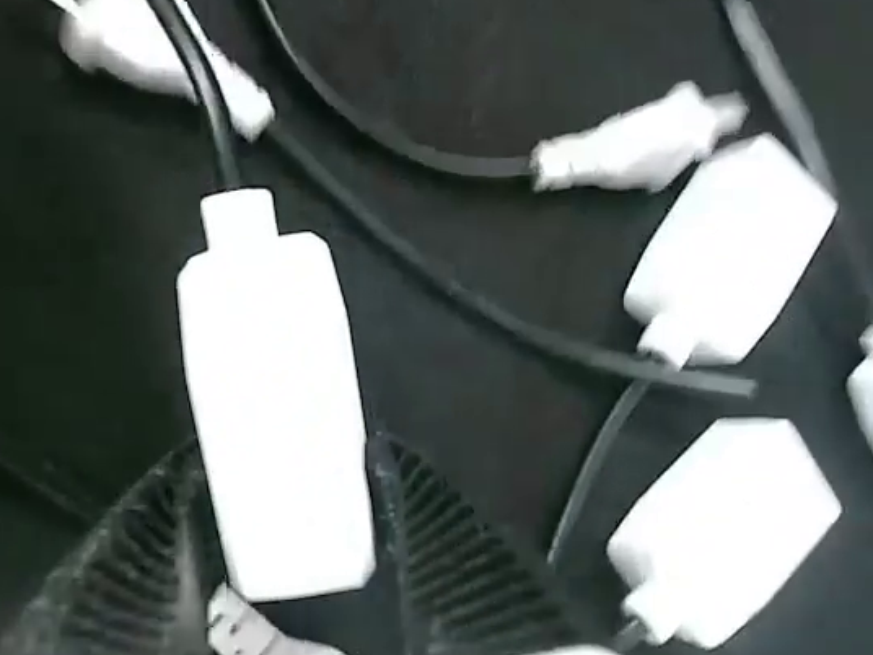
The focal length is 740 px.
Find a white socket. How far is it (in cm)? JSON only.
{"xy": [272, 400], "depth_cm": 10.9}
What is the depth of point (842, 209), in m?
0.215
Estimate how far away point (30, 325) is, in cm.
14.0
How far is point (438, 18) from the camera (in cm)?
17.6
